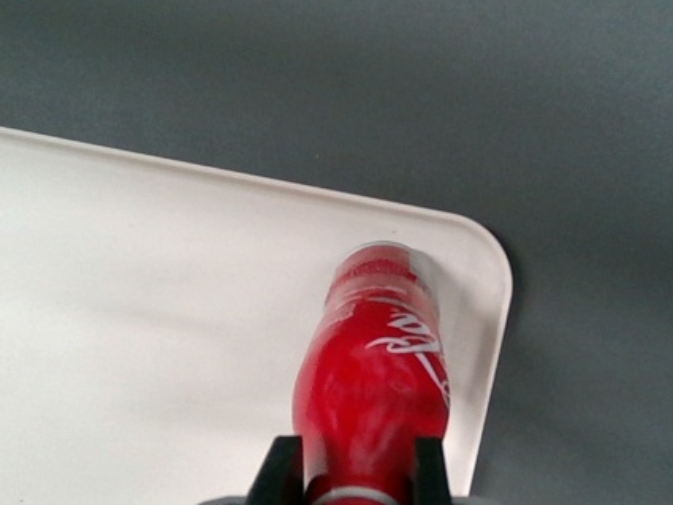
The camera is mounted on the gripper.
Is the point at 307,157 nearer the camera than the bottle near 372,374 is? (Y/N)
N
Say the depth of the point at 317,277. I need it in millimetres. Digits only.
320
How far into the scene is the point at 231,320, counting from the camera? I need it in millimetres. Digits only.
330
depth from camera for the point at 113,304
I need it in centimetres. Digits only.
34.4
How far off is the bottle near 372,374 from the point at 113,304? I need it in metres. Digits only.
0.228
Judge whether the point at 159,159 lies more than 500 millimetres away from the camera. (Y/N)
N
